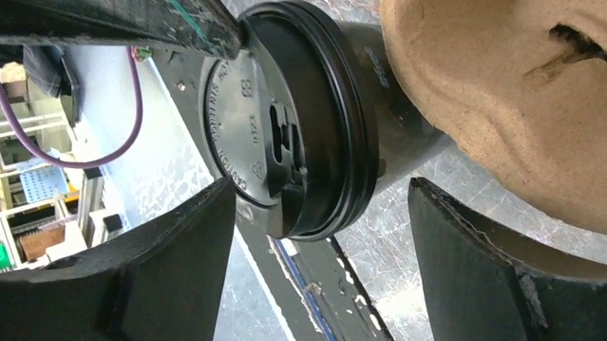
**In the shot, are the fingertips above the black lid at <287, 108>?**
no

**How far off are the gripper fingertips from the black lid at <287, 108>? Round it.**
0.04 m

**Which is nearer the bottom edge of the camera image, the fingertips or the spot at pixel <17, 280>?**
the spot at pixel <17, 280>

